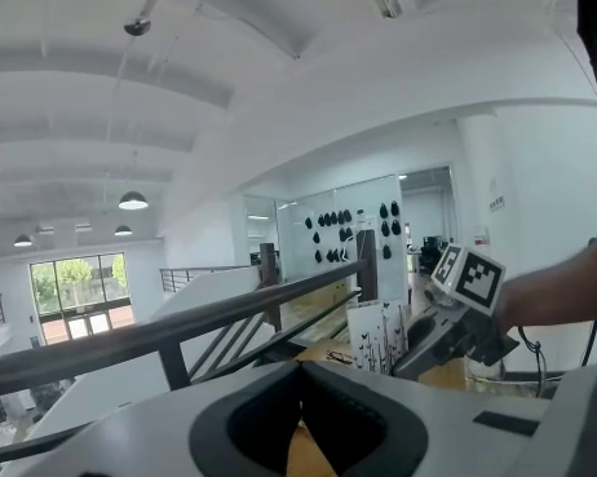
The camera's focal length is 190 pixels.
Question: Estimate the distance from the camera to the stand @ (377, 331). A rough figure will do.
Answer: 0.2 metres.

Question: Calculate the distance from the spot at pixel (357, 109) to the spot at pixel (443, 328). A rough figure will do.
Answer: 2.0 metres.

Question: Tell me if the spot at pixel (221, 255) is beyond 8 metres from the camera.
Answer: No.

